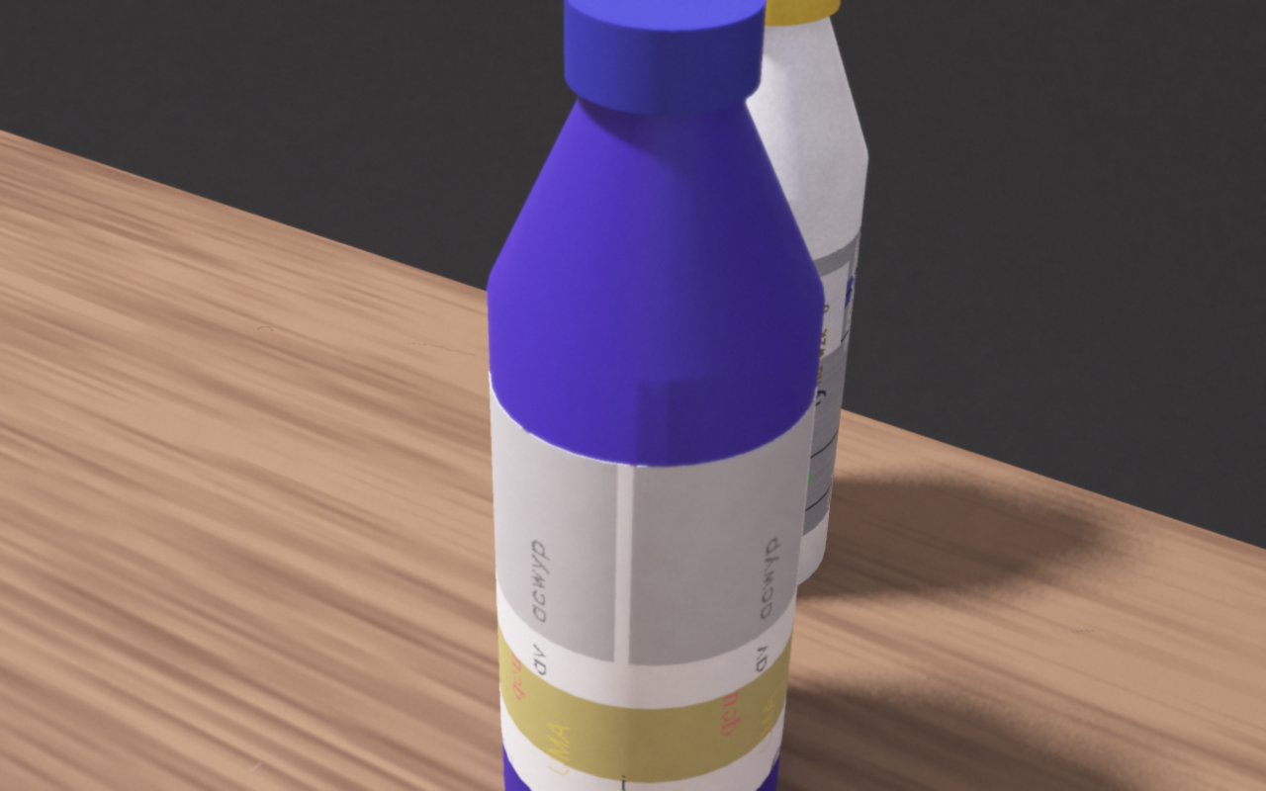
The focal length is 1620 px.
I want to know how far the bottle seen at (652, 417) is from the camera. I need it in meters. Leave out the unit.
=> 0.249
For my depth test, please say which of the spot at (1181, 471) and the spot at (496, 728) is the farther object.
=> spot at (1181, 471)
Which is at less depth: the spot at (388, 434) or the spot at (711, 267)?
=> spot at (711, 267)
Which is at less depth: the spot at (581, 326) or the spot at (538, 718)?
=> spot at (581, 326)
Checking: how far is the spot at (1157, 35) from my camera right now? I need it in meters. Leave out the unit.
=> 2.889
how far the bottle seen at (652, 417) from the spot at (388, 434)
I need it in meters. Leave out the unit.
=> 0.194
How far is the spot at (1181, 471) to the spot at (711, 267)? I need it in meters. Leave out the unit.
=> 1.658
